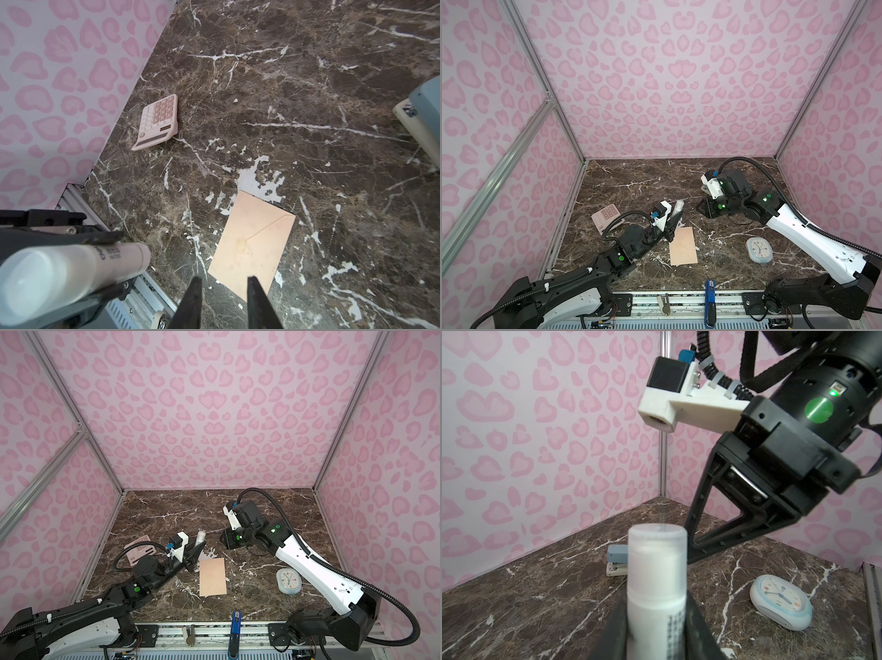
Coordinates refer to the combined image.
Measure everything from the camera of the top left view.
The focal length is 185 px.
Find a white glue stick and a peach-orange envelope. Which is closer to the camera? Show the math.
White glue stick: at (69, 279), depth: about 7.8 cm
Peach-orange envelope: at (252, 244), depth: about 33.0 cm
Comparison: 7.8 < 33.0
Closer to the camera: white glue stick
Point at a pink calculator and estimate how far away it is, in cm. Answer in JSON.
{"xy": [157, 122], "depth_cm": 47.7}
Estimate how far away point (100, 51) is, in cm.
55.8
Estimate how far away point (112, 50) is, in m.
0.581
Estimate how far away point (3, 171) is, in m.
0.490
